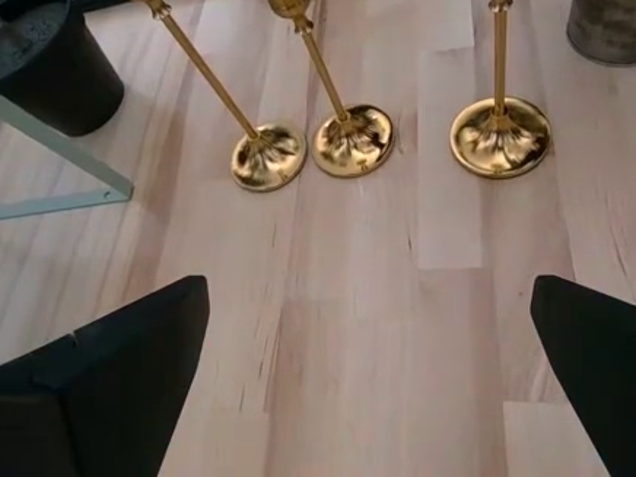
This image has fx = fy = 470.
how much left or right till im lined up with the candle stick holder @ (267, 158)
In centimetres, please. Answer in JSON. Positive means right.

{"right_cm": -6.2}

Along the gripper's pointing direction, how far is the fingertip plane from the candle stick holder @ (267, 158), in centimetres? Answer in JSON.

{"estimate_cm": 27.2}

